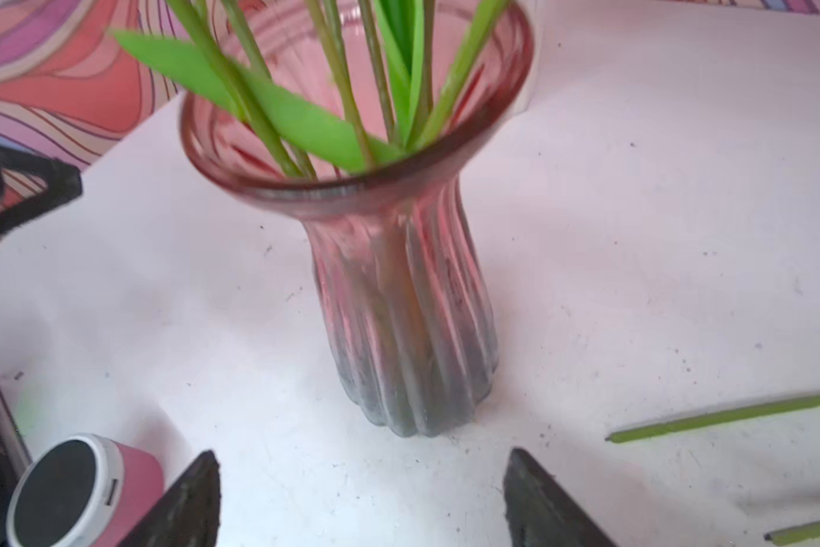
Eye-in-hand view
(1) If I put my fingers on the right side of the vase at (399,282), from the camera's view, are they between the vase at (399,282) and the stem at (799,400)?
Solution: yes
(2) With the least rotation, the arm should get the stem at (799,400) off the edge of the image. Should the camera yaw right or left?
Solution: left
